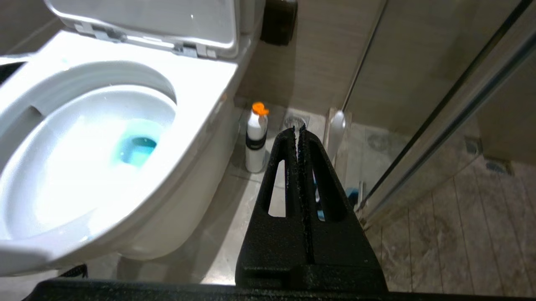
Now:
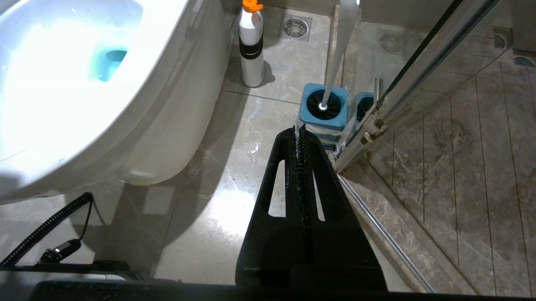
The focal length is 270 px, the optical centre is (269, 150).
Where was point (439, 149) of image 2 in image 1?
[424, 244]
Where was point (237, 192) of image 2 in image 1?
[230, 274]
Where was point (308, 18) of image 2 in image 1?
[306, 116]
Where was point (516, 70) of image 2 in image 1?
[488, 174]
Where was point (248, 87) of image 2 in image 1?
[250, 172]
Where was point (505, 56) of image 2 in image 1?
[477, 161]
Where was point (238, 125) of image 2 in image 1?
[237, 207]
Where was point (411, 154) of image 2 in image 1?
[398, 247]
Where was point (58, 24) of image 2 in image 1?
[100, 116]
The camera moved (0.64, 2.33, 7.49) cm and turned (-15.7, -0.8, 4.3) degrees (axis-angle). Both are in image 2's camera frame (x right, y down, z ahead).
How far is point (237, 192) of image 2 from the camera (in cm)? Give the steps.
In image 1: (230, 274)
Lens distortion: small
Corrected for the turn = (230, 274) rotated by (15.7, 0.8, -4.3) degrees = (243, 195)
Shift in x = 243 − 237 = 6 px, too small to triangulate
Estimated depth ≈ 70.5 cm
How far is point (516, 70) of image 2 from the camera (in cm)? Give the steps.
In image 1: (488, 174)
Lens distortion: small
Corrected for the turn = (488, 174) rotated by (15.7, 0.8, -4.3) degrees = (498, 82)
Shift in x = 498 − 516 = -18 px
Pixels from centre = 498 − 269 = 229 px
Depth = (focal length × move right − pixels from centre × move ahead) / shift = (270 × 0.64 − 229 × 7.49) / (-18) = (172.8 − 1715.21) / (-18) = -1542.41 / (-18) = 85.7 cm
